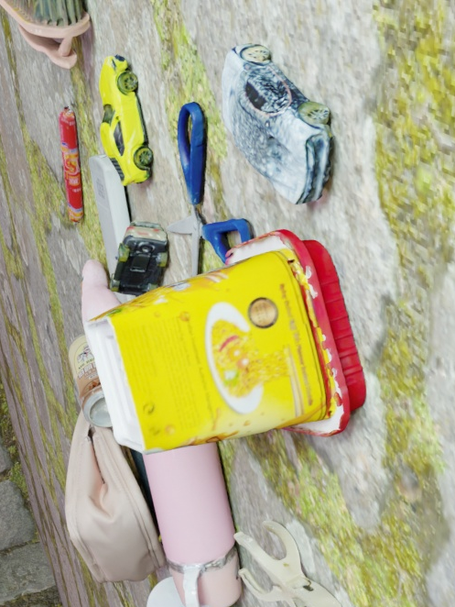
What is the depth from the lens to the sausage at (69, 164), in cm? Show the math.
Opposite edges: (66, 106), (77, 222)
Real size across the line of sight ≈ 13.1 cm
Apparent size = √((77 − 66)² + (222 − 106)²) = 117 px
Focal length ≈ 840 px
Distance from the camera = focal length × real size ÷ apparent size = 840 × 13.1 ÷ 117 = 94.1 cm
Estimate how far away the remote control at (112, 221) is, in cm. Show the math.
Opposite edges: (92, 155), (114, 273)
Real size across the line of sight ≈ 11.6 cm
Apparent size = √((114 − 92)² + (273 − 155)²) = 120 px
Distance from the camera = focal length × real size ÷ apparent size = 840 × 11.6 ÷ 120 = 81.2 cm
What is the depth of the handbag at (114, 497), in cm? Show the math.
Opposite edges: (78, 416), (144, 579)
Real size across the line of sight ≈ 21.8 cm
Apparent size = √((144 − 78)² + (579 − 416)²) = 176 px
Distance from the camera = focal length × real size ÷ apparent size = 840 × 21.8 ÷ 176 = 104.0 cm
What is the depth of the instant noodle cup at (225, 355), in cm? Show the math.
Opposite edges: (101, 389), (349, 320)
Real size across the line of sight ≈ 14.5 cm
Apparent size = √((349 − 101)² + (389 − 320)²) = 257 px
Distance from the camera = focal length × real size ÷ apparent size = 840 × 14.5 ÷ 257 = 47.4 cm
